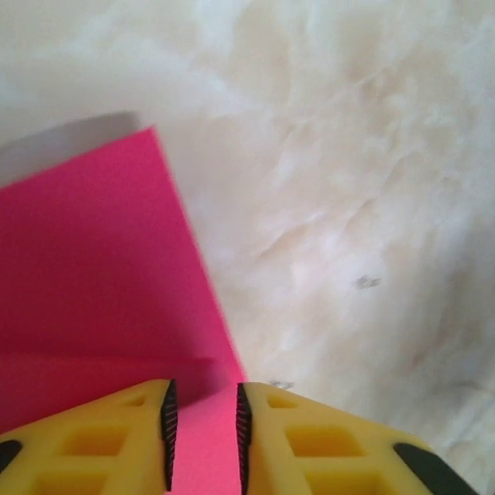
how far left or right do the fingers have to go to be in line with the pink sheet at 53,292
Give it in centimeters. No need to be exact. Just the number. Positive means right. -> -3
